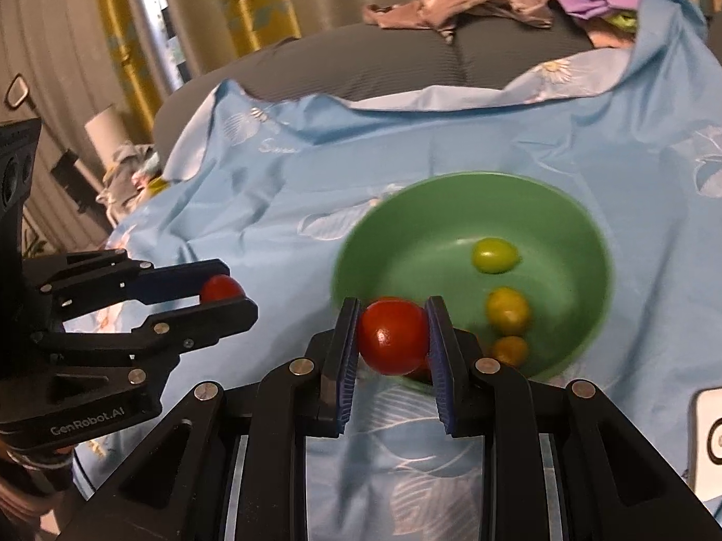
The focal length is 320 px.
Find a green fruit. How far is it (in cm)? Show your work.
Pixel: (494, 255)
Edge pixels: (471, 255), (519, 255)
Apparent size = 519 - 471 = 48 px
Actual size ≈ 4.5 cm
Depth = focal length * actual size / apparent size = 320 * 4.5 / 48 = 30.0 cm
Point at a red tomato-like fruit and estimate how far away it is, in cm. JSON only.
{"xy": [393, 330], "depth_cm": 10.3}
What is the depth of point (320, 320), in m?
0.29
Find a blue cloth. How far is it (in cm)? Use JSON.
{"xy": [239, 213], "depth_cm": 42.9}
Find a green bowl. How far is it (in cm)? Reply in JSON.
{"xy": [410, 248], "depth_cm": 31.6}
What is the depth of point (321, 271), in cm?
34.1
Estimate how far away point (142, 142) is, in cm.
104.3
